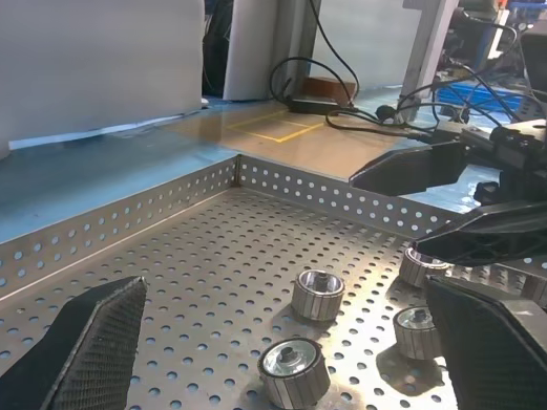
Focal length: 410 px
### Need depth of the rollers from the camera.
209 mm

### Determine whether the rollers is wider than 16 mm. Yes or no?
yes

